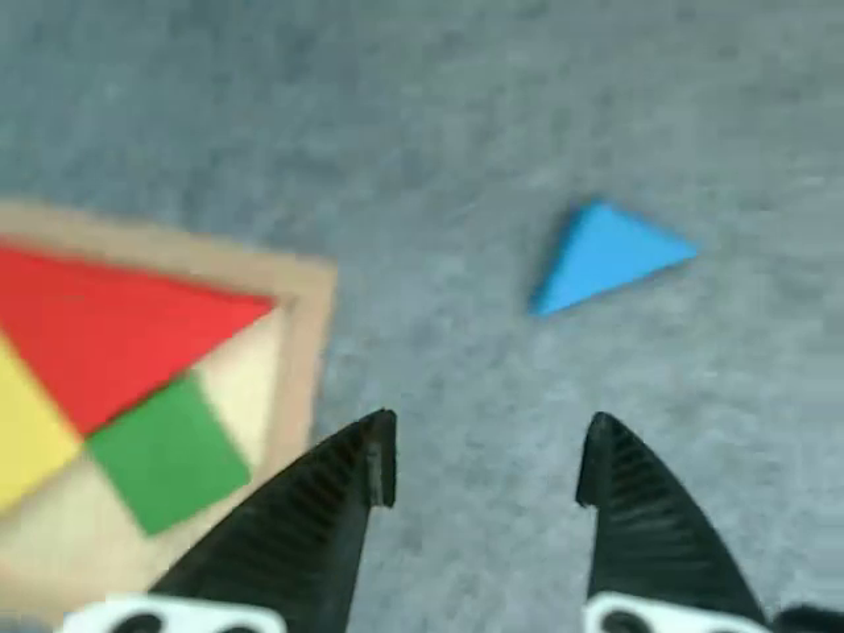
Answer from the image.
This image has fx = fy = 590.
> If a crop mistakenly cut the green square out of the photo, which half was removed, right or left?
left
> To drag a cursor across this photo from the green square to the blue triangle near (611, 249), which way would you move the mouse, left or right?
right
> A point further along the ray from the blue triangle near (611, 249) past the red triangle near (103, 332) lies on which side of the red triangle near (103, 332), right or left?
left
